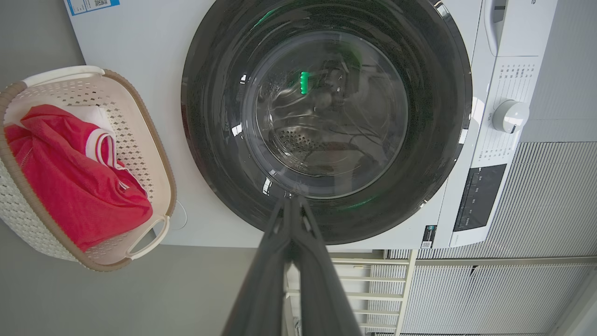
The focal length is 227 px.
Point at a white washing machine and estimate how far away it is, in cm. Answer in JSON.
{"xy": [140, 57], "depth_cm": 37.8}
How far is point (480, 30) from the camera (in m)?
0.303
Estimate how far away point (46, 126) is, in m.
0.299
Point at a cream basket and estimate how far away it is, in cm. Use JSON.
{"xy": [140, 140], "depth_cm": 42.2}
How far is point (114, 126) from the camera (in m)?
0.406
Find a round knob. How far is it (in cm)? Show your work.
Pixel: (510, 115)
Edges: (506, 132), (514, 100)
Apparent size = √((514 − 506)² + (132 − 100)²) = 33 px
Real size ≈ 4.9 cm
Distance = focal length × real size ÷ apparent size = 227 × 4.9 ÷ 33 = 33.7 cm
